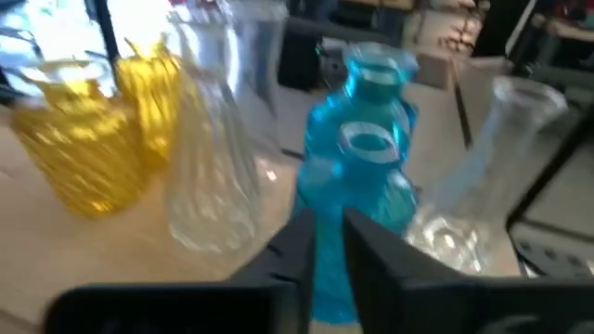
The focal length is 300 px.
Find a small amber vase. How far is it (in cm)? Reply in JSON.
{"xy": [75, 128], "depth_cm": 18.5}
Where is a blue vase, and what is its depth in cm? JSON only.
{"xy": [368, 102], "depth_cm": 18.7}
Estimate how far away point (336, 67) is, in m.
3.43
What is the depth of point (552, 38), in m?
2.42
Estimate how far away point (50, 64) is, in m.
0.19
